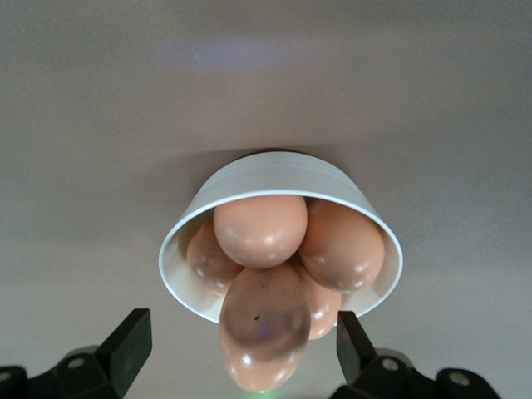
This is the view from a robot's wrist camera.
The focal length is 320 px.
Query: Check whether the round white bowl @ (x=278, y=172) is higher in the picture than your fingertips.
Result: Yes
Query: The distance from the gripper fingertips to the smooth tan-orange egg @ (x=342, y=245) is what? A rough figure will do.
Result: ~6 centimetres
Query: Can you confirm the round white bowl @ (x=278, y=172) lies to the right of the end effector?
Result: Yes
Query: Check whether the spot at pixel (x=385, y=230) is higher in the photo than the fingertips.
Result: Yes
